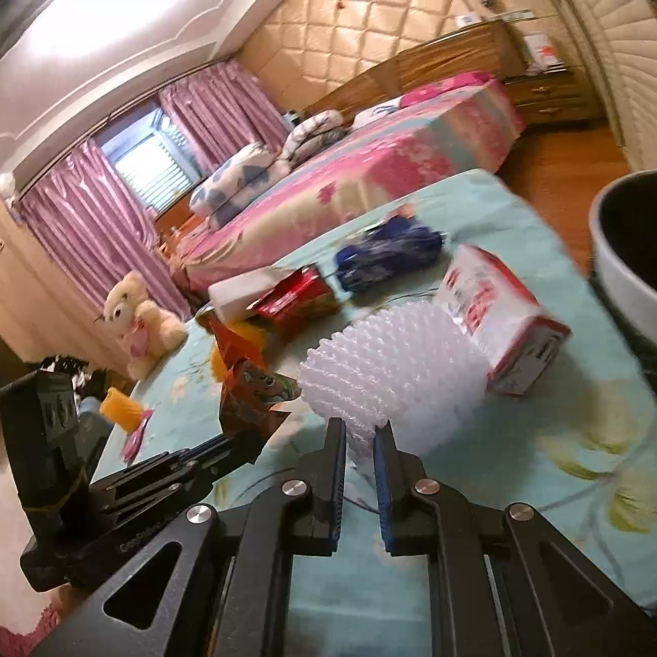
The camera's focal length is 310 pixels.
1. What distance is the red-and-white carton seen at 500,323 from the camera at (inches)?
It's about 4.6 inches away.
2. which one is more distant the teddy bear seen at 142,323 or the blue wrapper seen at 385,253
Probably the teddy bear.
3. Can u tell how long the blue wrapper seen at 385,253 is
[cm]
About 9.1 centimetres, I think.
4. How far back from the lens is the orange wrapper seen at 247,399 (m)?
It's about 0.159 metres away.
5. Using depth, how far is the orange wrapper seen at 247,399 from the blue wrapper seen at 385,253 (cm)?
I'd say 15.3 centimetres.
